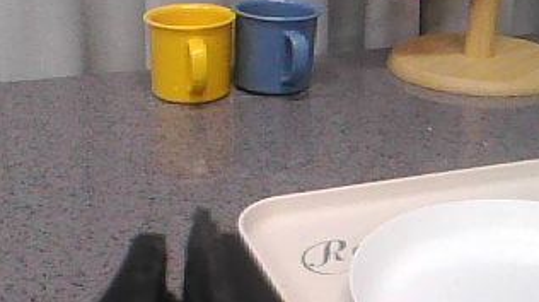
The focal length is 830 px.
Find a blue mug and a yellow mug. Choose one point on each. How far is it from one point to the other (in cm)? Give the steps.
Blue mug: pixel (275, 28), depth ≈ 68.5 cm
Yellow mug: pixel (191, 33), depth ≈ 66.5 cm
Difference in the image plane ≈ 6.9 cm
Depth difference = 68.5 − 66.5 = 2.0 cm
Total distance = √(difference in the image plane² + depth difference²) = √(6.9² + 2.0²) = 7.2 cm
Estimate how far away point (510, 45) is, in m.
0.798
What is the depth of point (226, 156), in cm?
59.5
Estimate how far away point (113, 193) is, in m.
0.544
